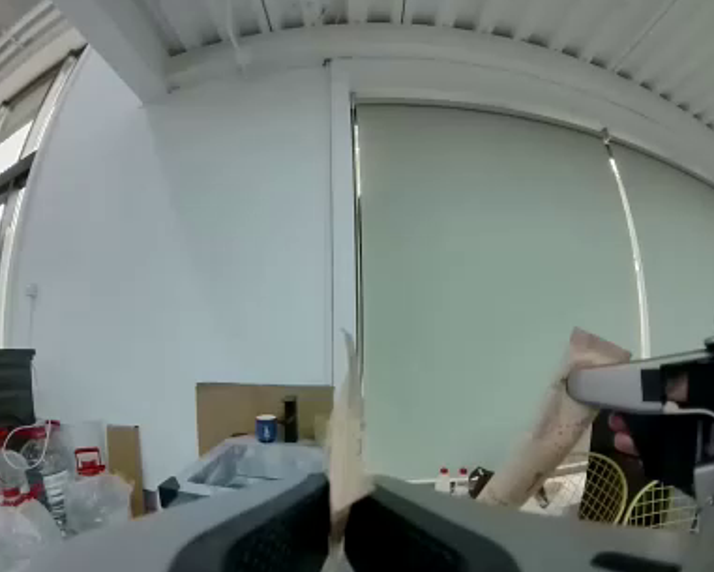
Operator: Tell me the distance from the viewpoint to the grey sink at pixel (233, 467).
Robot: I'd estimate 81.0 cm.
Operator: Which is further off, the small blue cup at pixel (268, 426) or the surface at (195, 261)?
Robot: The surface at (195, 261) is more distant.
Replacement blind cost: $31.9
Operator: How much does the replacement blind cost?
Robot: $31.9
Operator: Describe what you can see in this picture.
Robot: Dark gripper jaws at the bottom hold something thin and pale, and on the right another gripping device holds a pinkish-beige, tube-like item. Behind them are a white wall, large pale green panels and a ribbed white ceiling. Along the lower part of the view are a sink or basin with a blue cup by it, clear plastic bottles and bags, and yellow-rimmed rackets.
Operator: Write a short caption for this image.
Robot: A gripper's view of a bright room with a white wall, pale green panels and assorted items along the bottom.
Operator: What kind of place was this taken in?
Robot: It was taken indoors, in a bright, high-ceilinged room with white walls.
